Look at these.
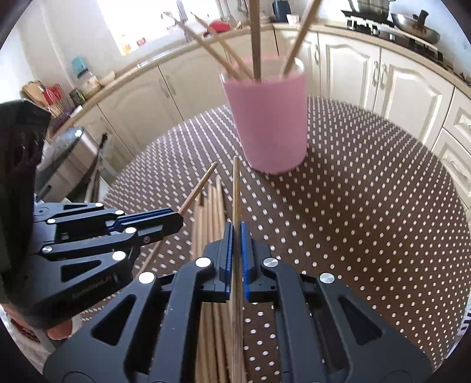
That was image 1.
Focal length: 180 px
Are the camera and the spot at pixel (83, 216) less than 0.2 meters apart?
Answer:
yes
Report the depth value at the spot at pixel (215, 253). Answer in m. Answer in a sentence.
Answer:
In this image, the depth of the spot at pixel (215, 253) is roughly 0.088 meters.
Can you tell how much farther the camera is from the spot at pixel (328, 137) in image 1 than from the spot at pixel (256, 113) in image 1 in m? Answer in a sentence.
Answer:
The depth of the spot at pixel (328, 137) in image 1 minus the depth of the spot at pixel (256, 113) in image 1 comes out to 0.073 meters.
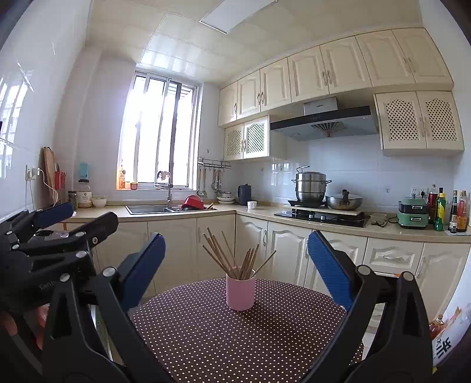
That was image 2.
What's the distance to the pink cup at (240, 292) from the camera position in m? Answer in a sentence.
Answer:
Seen from the camera, the pink cup at (240, 292) lies at a depth of 0.426 meters.
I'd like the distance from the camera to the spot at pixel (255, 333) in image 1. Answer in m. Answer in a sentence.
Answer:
Relative to the camera, the spot at pixel (255, 333) in image 1 sits at a depth of 0.114 meters.
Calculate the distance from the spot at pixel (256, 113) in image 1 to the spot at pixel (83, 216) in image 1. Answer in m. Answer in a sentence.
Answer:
The distance of the spot at pixel (256, 113) in image 1 from the spot at pixel (83, 216) in image 1 is about 0.170 meters.
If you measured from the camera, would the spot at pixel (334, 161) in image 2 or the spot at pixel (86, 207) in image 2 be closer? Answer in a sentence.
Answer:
In the depth comparison of the spot at pixel (334, 161) in image 2 and the spot at pixel (86, 207) in image 2, the closer one is the spot at pixel (86, 207) in image 2.
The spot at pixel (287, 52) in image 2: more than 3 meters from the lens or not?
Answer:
no
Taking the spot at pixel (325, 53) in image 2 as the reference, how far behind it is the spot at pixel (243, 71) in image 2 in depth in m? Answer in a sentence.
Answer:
Taking the spot at pixel (325, 53) in image 2 as the reference, the spot at pixel (243, 71) in image 2 is farther away by 0.813 meters.
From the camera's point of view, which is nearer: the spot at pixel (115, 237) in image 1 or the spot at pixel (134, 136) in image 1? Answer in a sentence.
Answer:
Between the spot at pixel (115, 237) in image 1 and the spot at pixel (134, 136) in image 1, the one that comes first in depth is the spot at pixel (115, 237) in image 1.
